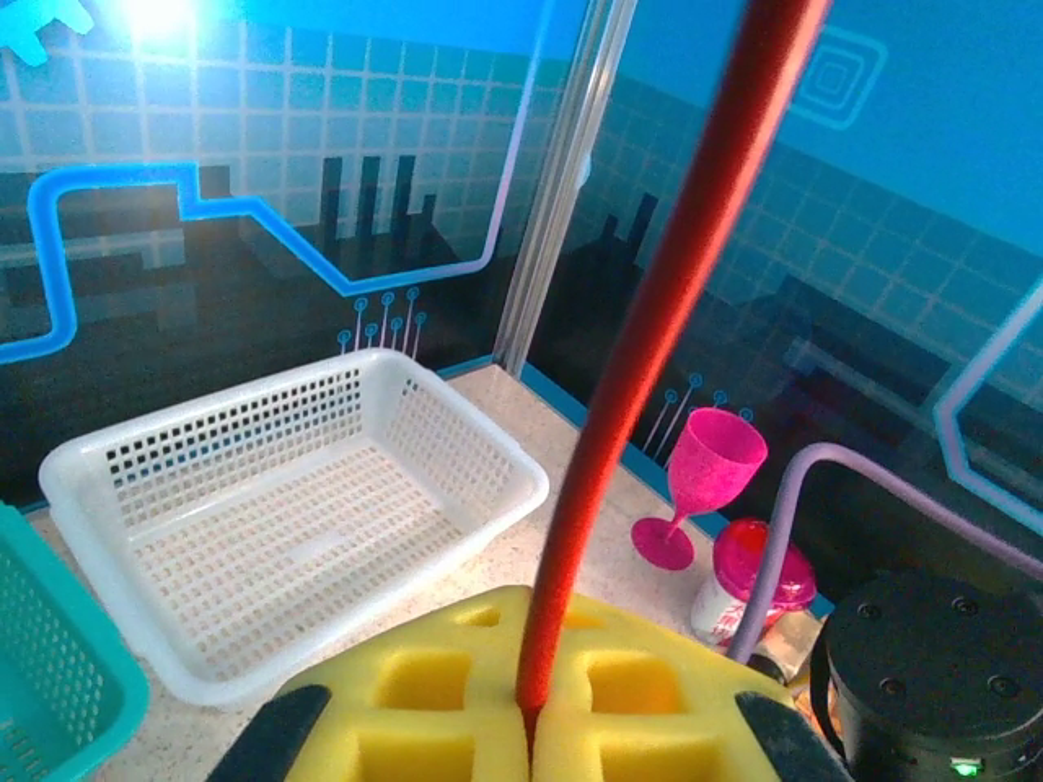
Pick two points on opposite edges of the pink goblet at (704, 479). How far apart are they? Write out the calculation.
True size ≈ 18.5 cm
Edges: (661, 567), (737, 416)
Size in pixels = √((737 − 661)² + (567 − 416)²) = 169 px
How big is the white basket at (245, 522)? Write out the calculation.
True size ≈ 35.7 cm
Edges: (106, 608), (444, 381)
Size in pixels = √((444 − 106)² + (608 − 381)²) = 407 px
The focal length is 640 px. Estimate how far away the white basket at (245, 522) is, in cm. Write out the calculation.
Distance from the camera = focal length × true size / size in pixels = 640 × 35.7 / 407 = 56.1 cm
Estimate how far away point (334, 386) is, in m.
0.659
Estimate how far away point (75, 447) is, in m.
0.487
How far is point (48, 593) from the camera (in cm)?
39.8
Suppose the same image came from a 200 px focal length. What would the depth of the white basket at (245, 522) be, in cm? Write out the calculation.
Distance from the camera = focal length × true size / size in pixels = 200 × 35.7 / 407 = 17.5 cm
